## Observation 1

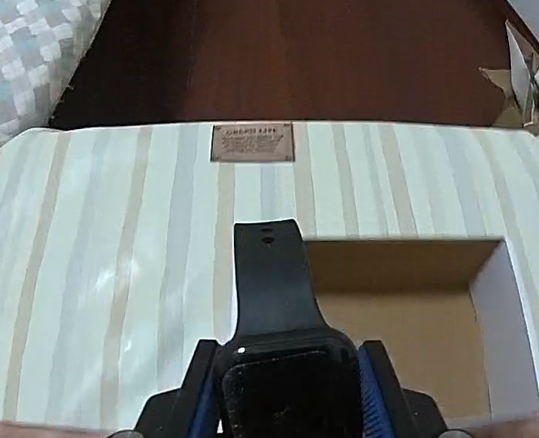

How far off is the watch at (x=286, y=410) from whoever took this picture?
Approximately 10.2 cm.
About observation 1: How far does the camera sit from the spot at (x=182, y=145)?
Approximately 42.6 cm.
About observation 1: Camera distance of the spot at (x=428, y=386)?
Approximately 30.1 cm.
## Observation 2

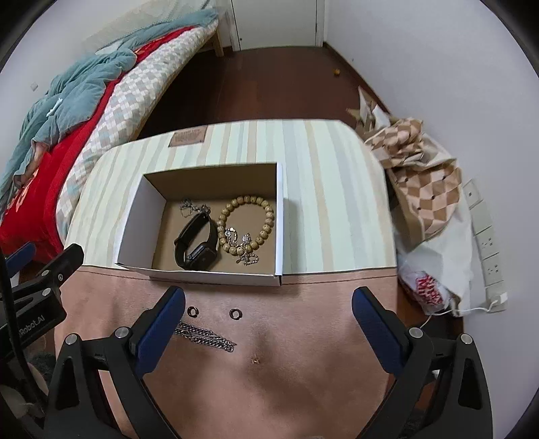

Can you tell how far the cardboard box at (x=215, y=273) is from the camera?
Approximately 17.2 cm.
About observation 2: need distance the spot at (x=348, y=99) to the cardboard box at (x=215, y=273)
Approximately 135.4 cm.
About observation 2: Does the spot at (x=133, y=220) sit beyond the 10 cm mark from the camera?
Yes.
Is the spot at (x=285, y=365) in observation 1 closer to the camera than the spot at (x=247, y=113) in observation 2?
Yes.
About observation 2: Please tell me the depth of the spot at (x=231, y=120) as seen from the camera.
Approximately 102.9 cm.
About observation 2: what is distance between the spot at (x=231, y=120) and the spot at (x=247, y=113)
Approximately 10.3 cm.
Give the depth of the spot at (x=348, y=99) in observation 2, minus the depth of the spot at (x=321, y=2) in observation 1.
-31.3 cm.
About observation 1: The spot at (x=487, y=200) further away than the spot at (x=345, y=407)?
Yes.
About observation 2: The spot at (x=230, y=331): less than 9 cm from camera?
No.
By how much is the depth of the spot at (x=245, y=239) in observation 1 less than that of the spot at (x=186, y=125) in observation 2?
91.8 cm.
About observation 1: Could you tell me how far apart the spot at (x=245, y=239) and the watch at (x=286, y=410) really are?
Approximately 4.9 cm.
